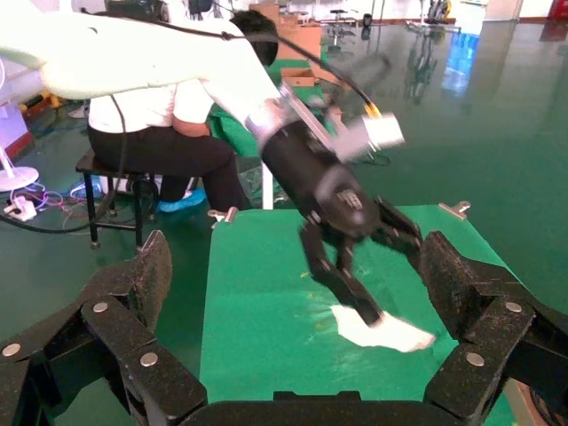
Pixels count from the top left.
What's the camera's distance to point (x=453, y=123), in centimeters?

351.5 centimeters

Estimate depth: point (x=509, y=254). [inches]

81.1 inches

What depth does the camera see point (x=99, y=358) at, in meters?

0.095 meters

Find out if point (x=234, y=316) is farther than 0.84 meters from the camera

no

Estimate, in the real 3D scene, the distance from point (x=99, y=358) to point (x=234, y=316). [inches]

23.1 inches

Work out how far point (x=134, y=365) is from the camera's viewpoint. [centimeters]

7.9 centimeters

